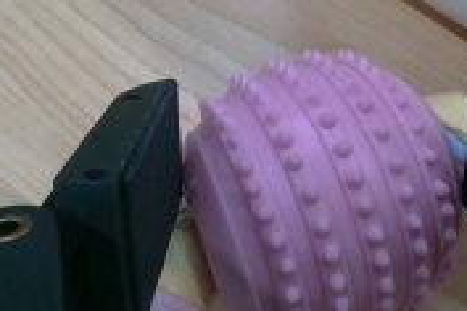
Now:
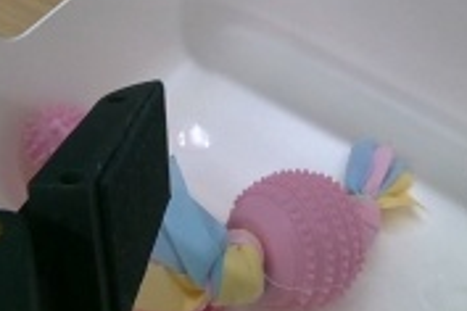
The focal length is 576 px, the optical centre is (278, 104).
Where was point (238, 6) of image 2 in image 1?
out of view
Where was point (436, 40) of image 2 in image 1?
out of view
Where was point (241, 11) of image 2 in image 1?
out of view
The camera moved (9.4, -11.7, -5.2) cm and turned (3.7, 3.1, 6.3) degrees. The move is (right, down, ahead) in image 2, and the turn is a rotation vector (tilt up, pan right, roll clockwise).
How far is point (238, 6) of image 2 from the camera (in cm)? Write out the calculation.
Match in image 1: out of view, so can't triangulate
Depth: about 32.4 cm
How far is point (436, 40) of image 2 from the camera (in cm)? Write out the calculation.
Match in image 1: out of view, so can't triangulate
Depth: about 26.5 cm
